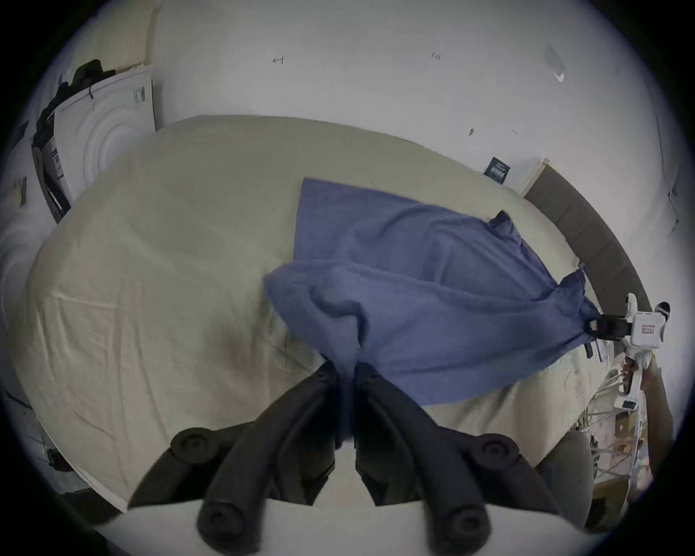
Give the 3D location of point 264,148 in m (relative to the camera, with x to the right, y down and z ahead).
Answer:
(-0.200, -0.313, 0.402)

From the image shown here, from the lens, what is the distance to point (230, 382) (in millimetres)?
148

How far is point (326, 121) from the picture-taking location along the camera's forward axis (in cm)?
75.1

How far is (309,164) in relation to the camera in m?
0.387

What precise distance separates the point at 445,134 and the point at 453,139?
0.053 meters

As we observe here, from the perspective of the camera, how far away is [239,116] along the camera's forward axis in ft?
2.064

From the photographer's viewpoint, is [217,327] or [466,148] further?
[466,148]

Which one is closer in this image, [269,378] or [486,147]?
[269,378]

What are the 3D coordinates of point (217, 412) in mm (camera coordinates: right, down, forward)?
(-113, 116, 129)

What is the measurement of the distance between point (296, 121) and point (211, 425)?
3.073ft

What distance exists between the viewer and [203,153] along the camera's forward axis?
1.143 feet

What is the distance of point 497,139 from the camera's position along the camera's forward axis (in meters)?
0.768

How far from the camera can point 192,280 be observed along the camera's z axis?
0.187m

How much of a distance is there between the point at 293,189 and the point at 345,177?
0.123 m

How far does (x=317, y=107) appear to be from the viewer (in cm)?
70.3

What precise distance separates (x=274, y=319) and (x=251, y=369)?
0.178 feet

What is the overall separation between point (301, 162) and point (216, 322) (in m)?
0.359

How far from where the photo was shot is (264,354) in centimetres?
17.0

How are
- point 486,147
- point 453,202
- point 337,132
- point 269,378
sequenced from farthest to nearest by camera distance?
point 486,147 > point 337,132 > point 453,202 > point 269,378

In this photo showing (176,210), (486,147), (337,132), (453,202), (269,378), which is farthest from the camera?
(486,147)

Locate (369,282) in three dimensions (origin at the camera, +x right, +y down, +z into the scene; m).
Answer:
(0.022, 0.004, 0.208)

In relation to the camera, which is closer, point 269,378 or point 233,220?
point 269,378
